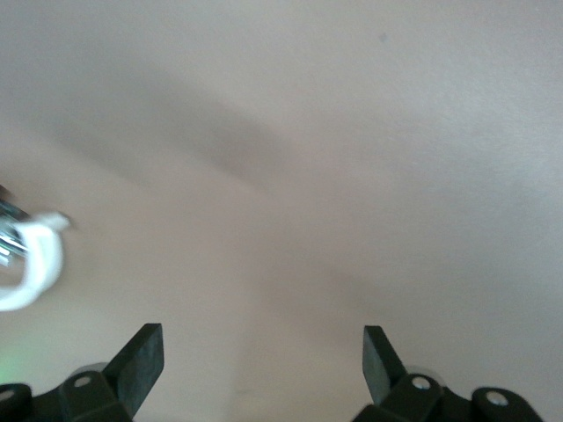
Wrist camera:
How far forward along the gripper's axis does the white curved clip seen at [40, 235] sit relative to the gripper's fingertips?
The white curved clip seen at [40, 235] is 14 cm ahead.
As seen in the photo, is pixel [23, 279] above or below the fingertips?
Pixel [23, 279] appears above the fingertips in the photo.
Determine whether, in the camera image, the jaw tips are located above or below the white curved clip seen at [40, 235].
The jaw tips appear below the white curved clip seen at [40, 235] in the camera image.
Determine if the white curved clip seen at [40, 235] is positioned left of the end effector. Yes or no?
Yes.
